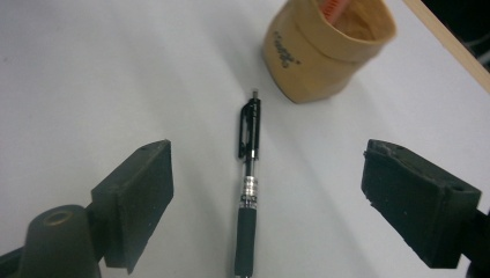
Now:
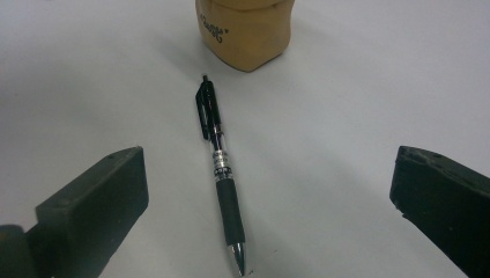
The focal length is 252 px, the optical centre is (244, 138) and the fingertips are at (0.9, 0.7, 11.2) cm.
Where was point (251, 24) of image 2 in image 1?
[324, 69]
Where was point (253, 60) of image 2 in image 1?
[305, 95]
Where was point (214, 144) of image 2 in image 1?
[247, 167]
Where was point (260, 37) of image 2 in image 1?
[324, 81]
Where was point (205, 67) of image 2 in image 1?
[256, 82]
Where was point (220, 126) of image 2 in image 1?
[257, 151]
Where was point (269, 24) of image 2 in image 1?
[338, 75]
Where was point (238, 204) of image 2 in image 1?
[254, 235]
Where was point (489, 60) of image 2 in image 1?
out of view
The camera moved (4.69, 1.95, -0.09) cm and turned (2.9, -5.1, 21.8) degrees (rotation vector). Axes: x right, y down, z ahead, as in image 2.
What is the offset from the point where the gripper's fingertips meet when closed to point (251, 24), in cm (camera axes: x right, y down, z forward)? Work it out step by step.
In image 1: (324, 69)
Lens distortion: small
Corrected for the turn = (324, 69) rotated by (-2.9, 5.1, -21.8) degrees = (318, 51)
Parallax in x = 318 - 251 = 67 px
Pixels from centre = 318 - 244 = 74 px
Depth = (focal length * move right - pixels from centre * move ahead) / parallax = (252 * 4.69 - 74 * (-0.09)) / 67 = (1181.88 - (-6.66)) / 67 = 1188.54 / 67 = 17.7 cm
Right of the camera = (x - centre x) * depth / focal length = (251 - 244) * 17.7 / 252 = 0.5 cm
Down from the camera = (y - centre y) * depth / focal length = (24 - 138) * 17.7 / 252 = -8.0 cm
Offset = (right, down, depth) - fingertips = (0.5, -8.0, 17.7) - (0.9, 0.7, 11.2) = (-0.4, -8.7, 6.5) cm
Would closing now pinch that exact spot? no
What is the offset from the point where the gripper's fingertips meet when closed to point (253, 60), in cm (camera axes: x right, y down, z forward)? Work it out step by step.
In image 1: (305, 95)
Lens distortion: small
Corrected for the turn = (305, 95) rotated by (-2.9, 5.1, -21.8) degrees = (310, 83)
Parallax in x = 310 - 253 = 57 px
Pixels from centre = 310 - 244 = 66 px
Depth = (focal length * move right - pixels from centre * move ahead) / parallax = (252 * 4.69 - 66 * (-0.09)) / 57 = (1181.88 - (-5.94)) / 57 = 1187.82 / 57 = 20.8 cm
Right of the camera = (x - centre x) * depth / focal length = (253 - 244) * 20.8 / 252 = 0.7 cm
Down from the camera = (y - centre y) * depth / focal length = (60 - 138) * 20.8 / 252 = -6.4 cm
Offset = (right, down, depth) - fingertips = (0.7, -6.4, 20.8) - (0.9, 0.7, 11.2) = (-0.2, -7.1, 9.6) cm
Would closing now pinch that exact spot? no
